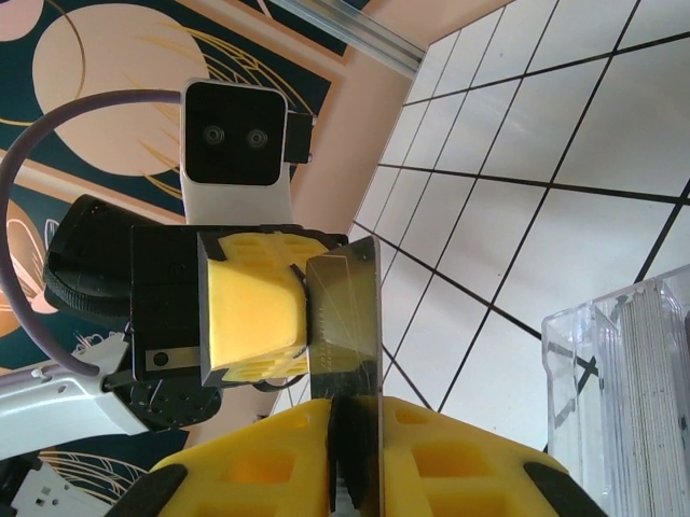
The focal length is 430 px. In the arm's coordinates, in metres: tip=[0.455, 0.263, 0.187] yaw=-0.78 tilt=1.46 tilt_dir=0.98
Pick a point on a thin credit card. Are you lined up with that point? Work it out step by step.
Thin credit card: at (346, 371)
Going straight down, the gripper lands at: (673, 515)
Gap right in the picture ≈ 0.011 m, after correcting for the viewing angle (in raw pixels, the point is left of the landing spot)
Gap up in the picture ≈ 0.003 m
Picture right, in the arm's axes = (cos(yaw), sin(yaw)) = (cos(-0.78), sin(-0.78)) = (0.711, -0.703)
Picture up, in the arm's axes = (-sin(yaw), cos(yaw)) = (0.703, 0.711)
Move = gap right × picture right + gap up × picture up = 0.011 × (0.711, -0.703) + 0.003 × (0.703, 0.711) = (0.010, -0.006) m
Goal = tip + move = (0.455, 0.263) + (0.010, -0.006) = (0.465, 0.257) m
Length of the move = √(0.010² + (-0.006)²) = 0.012 m
Lined up (within 0.02 m)? 0.012 < 0.02, so yes
